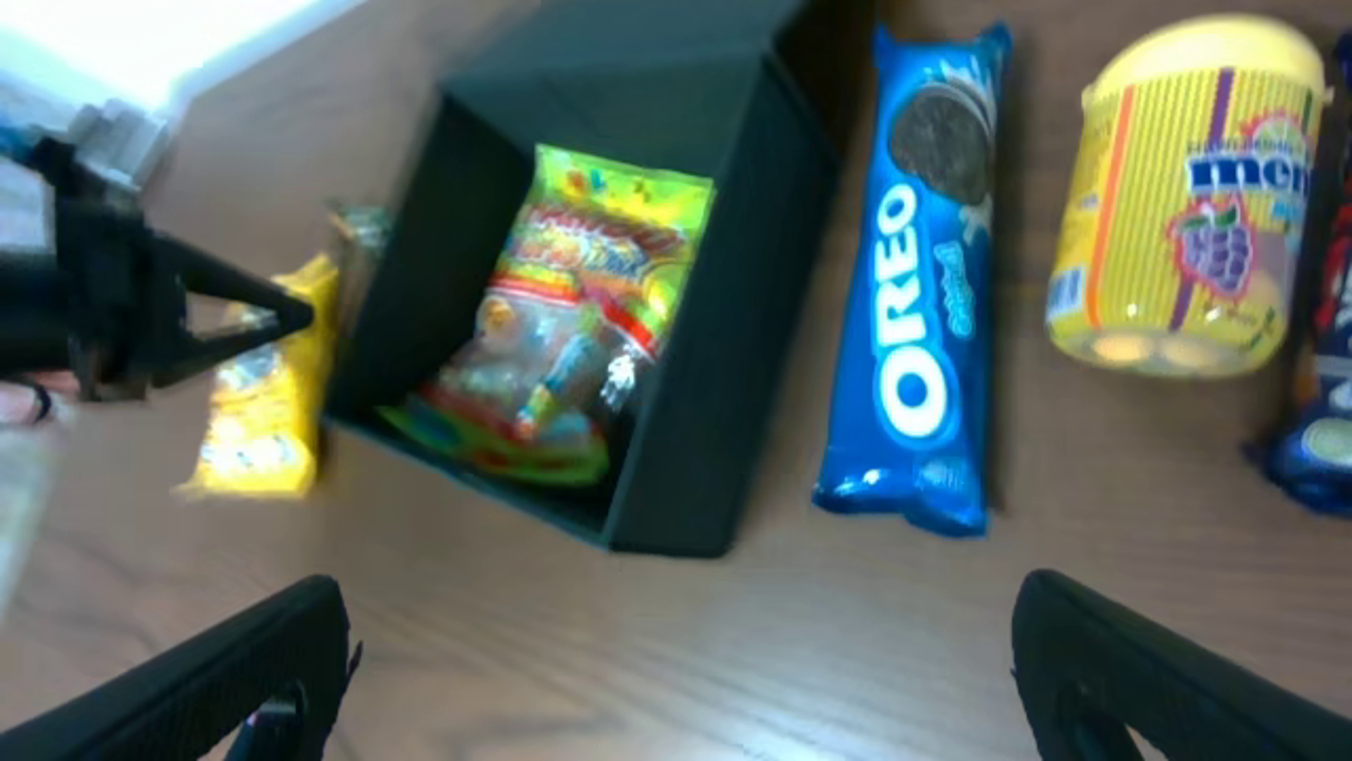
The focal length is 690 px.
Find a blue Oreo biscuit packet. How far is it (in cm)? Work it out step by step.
Position in the image: (903, 457)
Edges: (899, 512), (922, 45)
Apparent size = √((922 - 899)² + (512 - 45)²) = 468 px
Physical size ≈ 16.3 cm
Distance = focal length × physical size / apparent size = 690 × 16.3 / 468 = 24.0 cm
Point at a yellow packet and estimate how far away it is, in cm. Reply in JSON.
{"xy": [260, 444], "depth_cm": 44.2}
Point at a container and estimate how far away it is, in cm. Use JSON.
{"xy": [1190, 187], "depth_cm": 17.4}
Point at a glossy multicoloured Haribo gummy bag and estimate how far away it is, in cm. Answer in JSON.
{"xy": [514, 411], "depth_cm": 33.2}
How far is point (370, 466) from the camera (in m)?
0.421
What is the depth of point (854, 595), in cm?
25.0
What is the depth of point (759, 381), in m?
0.273
